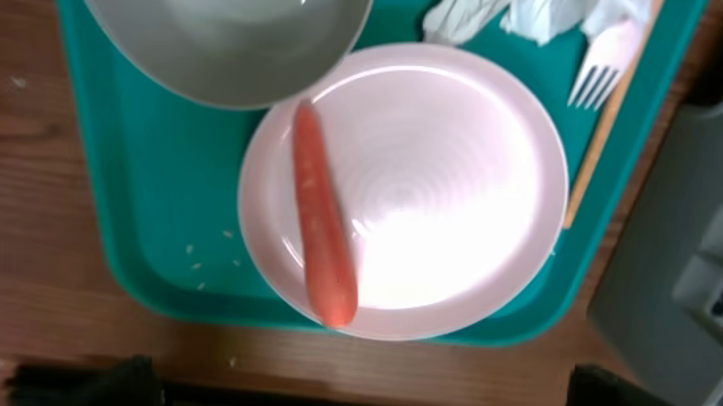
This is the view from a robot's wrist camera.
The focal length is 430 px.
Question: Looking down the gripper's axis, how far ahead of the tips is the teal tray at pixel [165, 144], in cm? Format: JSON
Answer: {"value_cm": 17.2}

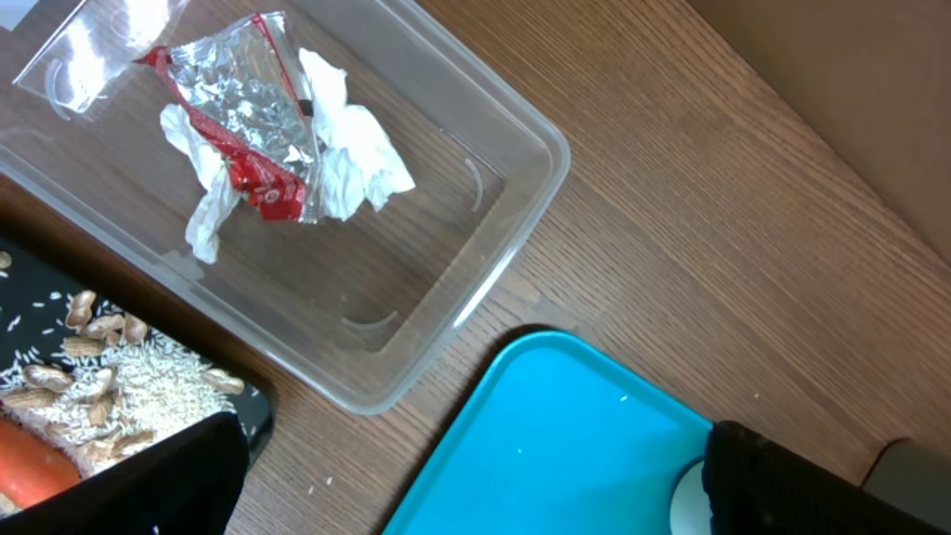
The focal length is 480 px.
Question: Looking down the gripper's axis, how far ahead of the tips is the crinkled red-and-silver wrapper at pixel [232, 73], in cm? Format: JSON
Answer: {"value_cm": 22.1}

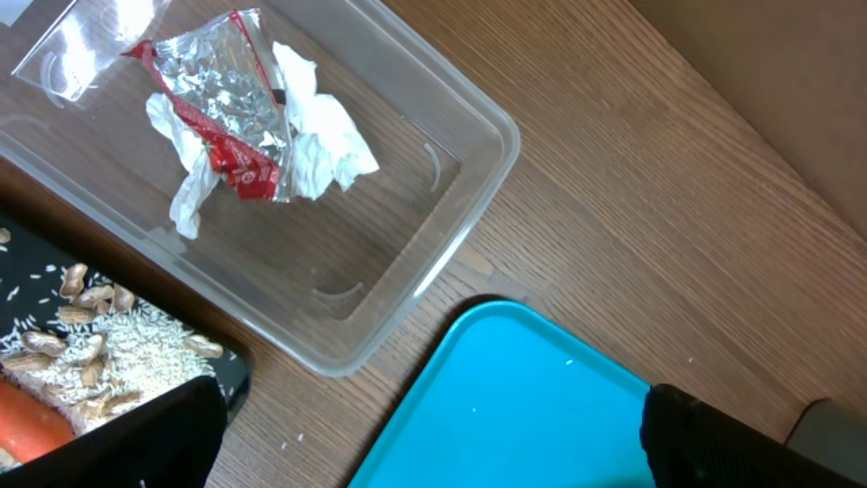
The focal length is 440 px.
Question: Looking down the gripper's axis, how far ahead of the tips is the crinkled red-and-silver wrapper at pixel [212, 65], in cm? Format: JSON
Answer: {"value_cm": 22.1}

